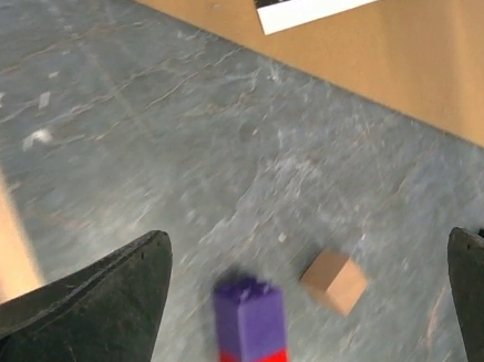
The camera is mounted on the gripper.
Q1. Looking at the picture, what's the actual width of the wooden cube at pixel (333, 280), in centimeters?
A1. 4.0 centimetres.

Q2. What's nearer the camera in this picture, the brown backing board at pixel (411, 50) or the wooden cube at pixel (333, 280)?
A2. The wooden cube.

